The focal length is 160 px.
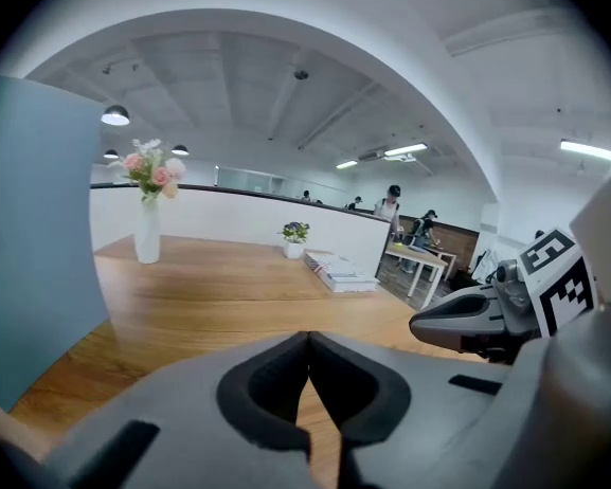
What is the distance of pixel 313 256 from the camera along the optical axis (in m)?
0.596

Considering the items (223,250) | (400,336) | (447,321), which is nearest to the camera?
(447,321)

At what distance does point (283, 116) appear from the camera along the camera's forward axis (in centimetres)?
385.7

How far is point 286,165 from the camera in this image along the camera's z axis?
5.503 m

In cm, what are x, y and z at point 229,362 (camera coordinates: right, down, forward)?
(-3.6, 5.6, 6.0)

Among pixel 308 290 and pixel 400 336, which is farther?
pixel 308 290

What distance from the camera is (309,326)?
27.2cm

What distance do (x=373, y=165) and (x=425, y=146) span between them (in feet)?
8.489

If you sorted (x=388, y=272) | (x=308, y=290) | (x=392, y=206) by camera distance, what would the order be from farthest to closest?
(x=388, y=272)
(x=392, y=206)
(x=308, y=290)

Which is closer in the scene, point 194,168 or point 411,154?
point 411,154

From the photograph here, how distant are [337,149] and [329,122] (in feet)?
5.518

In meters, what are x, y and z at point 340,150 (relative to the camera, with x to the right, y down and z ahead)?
(1.244, -3.363, 5.224)

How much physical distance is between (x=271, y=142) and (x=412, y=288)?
5.923m

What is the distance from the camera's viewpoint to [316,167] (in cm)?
587.0

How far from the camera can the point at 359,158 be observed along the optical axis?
4652 millimetres

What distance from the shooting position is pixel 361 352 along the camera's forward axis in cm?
6.8

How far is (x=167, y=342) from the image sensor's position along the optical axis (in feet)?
0.523

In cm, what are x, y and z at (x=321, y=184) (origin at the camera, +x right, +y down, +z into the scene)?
(62.3, -236.4, 608.9)

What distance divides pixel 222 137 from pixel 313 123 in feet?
10.015

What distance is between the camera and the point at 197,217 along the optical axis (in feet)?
2.041

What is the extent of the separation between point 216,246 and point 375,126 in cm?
457.8

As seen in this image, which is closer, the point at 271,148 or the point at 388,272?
the point at 388,272

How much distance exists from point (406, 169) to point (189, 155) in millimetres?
7101
